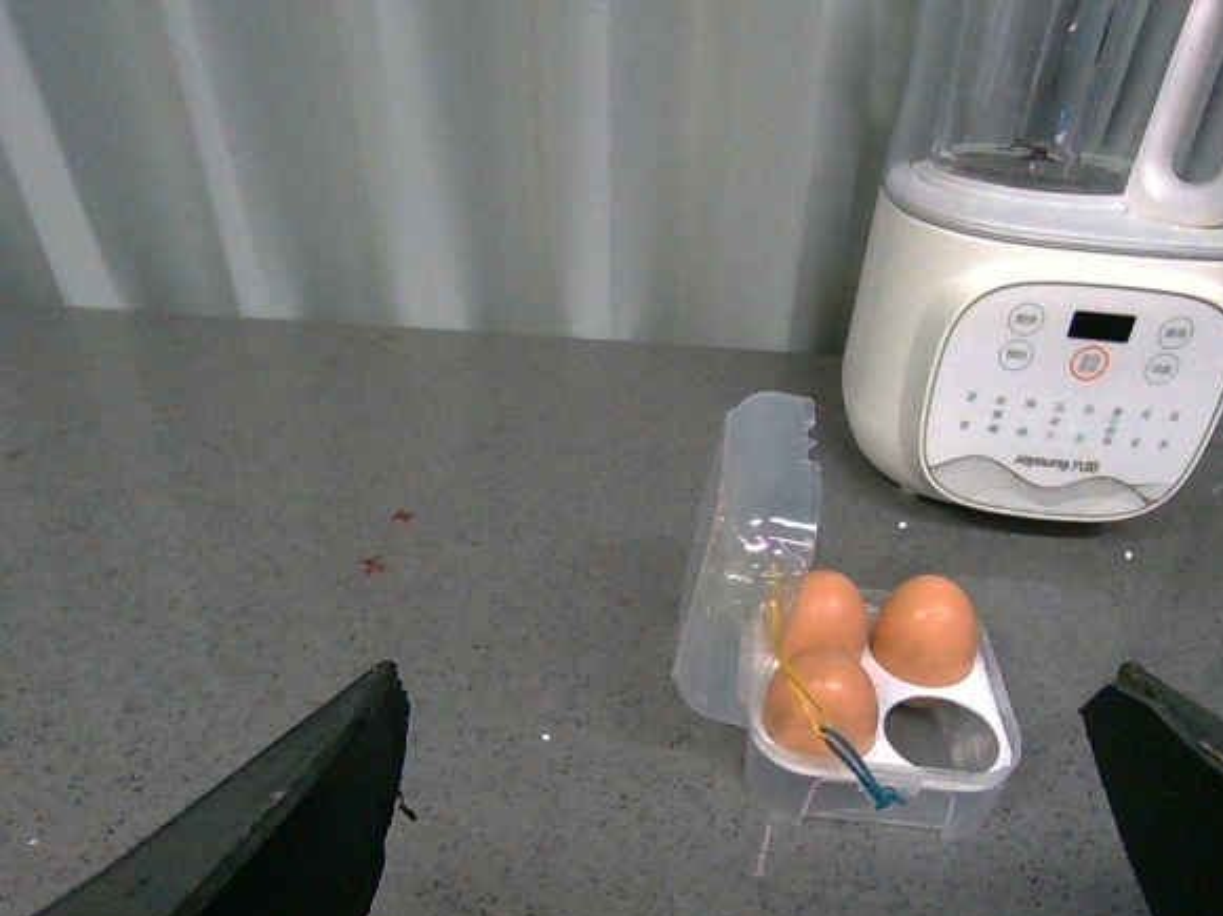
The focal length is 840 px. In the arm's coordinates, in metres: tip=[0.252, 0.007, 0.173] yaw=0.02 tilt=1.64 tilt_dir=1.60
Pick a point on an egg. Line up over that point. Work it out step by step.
Egg: pixel (923, 641)
Spot straight below the gripper: below the image
Gap right in the image ≈ 0.090 m
Gap up in the image ≈ 0.187 m
Image right, in the arm's axes = (cos(yaw), sin(yaw)) = (cos(0.02), sin(0.02)) = (1.000, 0.020)
Image up, in the arm's axes = (-sin(yaw), cos(yaw)) = (-0.020, 1.000)
Move = gap right × image right + gap up × image up = 0.090 × (1.000, 0.020) + 0.187 × (-0.020, 1.000) = (0.086, 0.189) m
Target = tip + move = (0.252, 0.007) + (0.086, 0.189) = (0.338, 0.196) m
Distance to move = √(0.086² + 0.189²) = 0.208 m
Lined up before moving (within 0.02 m)? 0.208 ≥ 0.02, so no
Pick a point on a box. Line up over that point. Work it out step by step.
Box: pixel (948, 752)
Spot straight below the gripper: below the image
Gap right in the image ≈ 0.099 m
Gap up in the image ≈ 0.163 m
Image right, in the arm's axes = (cos(yaw), sin(yaw)) = (cos(0.02), sin(0.02)) = (1.000, 0.020)
Image up, in the arm's axes = (-sin(yaw), cos(yaw)) = (-0.020, 1.000)
Move = gap right × image right + gap up × image up = 0.099 × (1.000, 0.020) + 0.163 × (-0.020, 1.000) = (0.096, 0.165) m
Target = tip + move = (0.252, 0.007) + (0.096, 0.165) = (0.348, 0.172) m
Distance to move = √(0.096² + 0.165²) = 0.191 m
Lined up before moving (within 0.02 m)? 0.191 ≥ 0.02, so no
